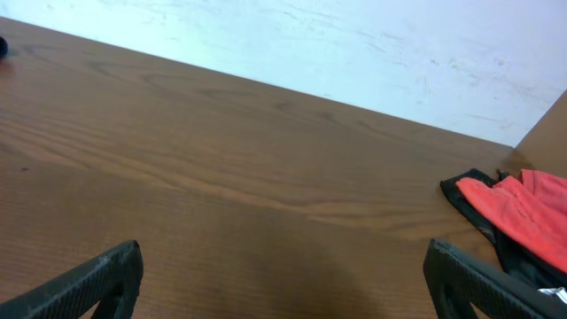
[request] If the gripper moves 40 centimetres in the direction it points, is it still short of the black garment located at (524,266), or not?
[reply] No.
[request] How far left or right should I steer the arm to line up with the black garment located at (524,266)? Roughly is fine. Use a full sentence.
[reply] The lateral shift required before the jaws line up with the black garment located at (524,266) is 11 inches to the right.
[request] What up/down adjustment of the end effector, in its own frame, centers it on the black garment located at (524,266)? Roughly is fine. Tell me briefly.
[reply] It's 7 inches down.
